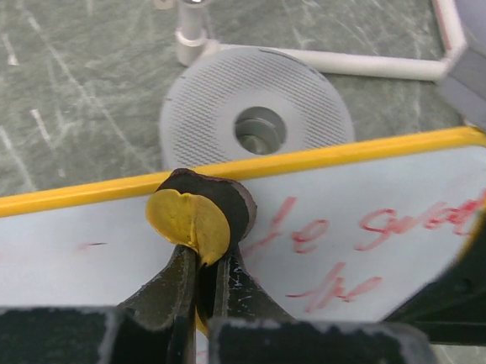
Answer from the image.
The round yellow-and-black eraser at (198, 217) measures 1.3 inches across.
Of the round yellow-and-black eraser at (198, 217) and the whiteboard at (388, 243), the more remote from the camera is the whiteboard.
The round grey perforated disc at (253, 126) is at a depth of 15.3 inches.
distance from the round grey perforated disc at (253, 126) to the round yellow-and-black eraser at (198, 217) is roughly 11.3 inches
